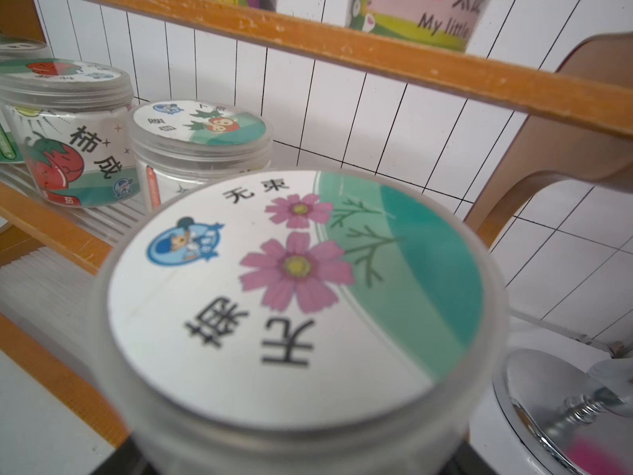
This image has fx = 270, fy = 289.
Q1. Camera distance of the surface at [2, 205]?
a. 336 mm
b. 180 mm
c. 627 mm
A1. b

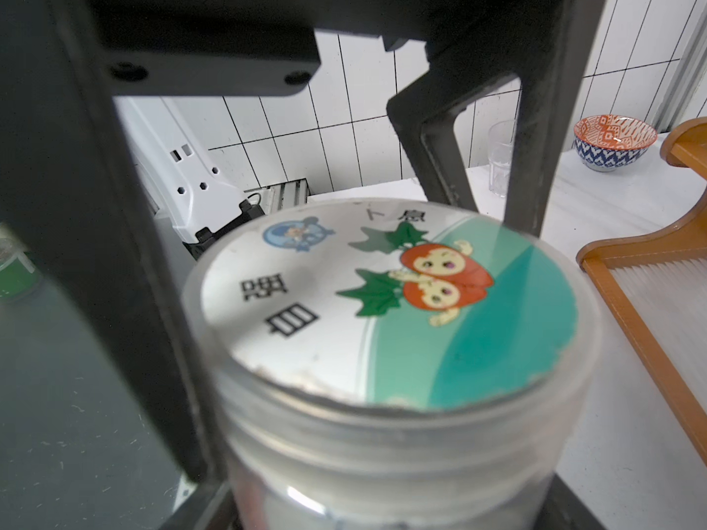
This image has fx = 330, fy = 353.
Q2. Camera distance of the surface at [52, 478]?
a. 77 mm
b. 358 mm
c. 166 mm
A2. b

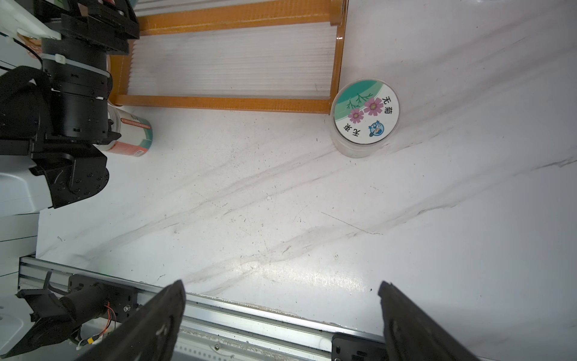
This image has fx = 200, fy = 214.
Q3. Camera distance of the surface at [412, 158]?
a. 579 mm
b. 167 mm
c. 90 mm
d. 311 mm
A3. d

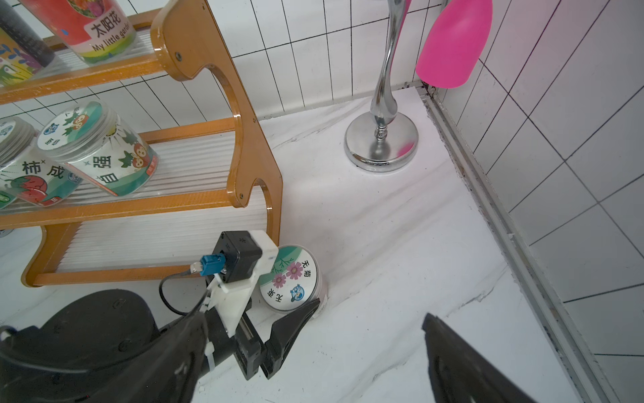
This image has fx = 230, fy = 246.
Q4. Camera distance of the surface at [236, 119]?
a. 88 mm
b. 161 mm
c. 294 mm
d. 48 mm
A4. c

